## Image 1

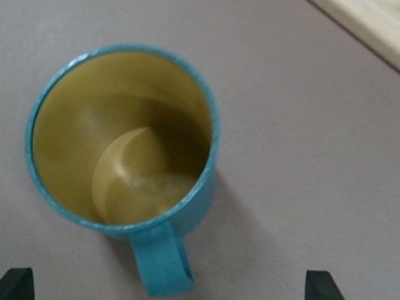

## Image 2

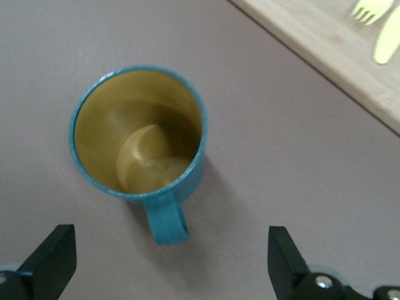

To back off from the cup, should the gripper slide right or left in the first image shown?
right

